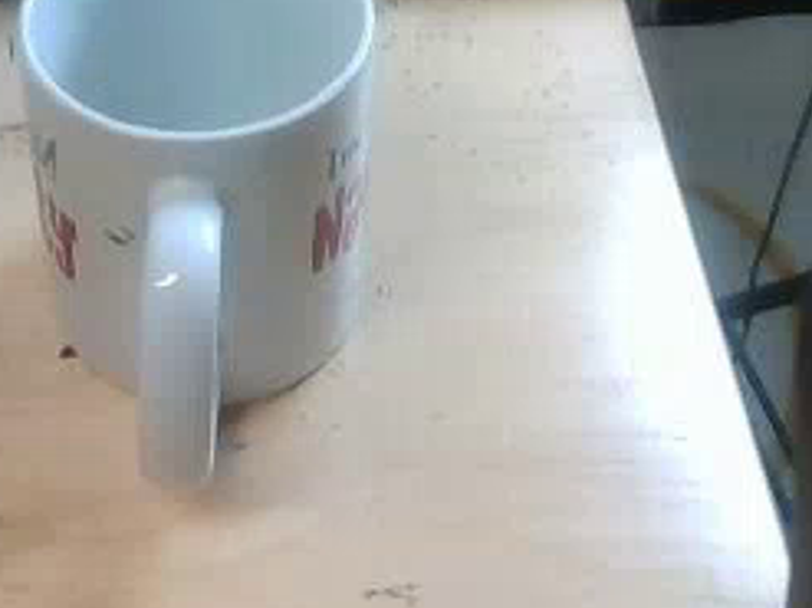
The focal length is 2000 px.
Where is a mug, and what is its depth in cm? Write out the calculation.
Location: (195, 37)
Endpoints: (37, 197), (363, 197)
Apparent size = 363 - 37 = 326 px
Physical size ≈ 7.4 cm
Depth = focal length * physical size / apparent size = 2000 * 7.4 / 326 = 45.4 cm
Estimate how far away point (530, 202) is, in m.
0.53
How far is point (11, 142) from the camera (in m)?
0.55
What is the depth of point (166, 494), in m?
0.46
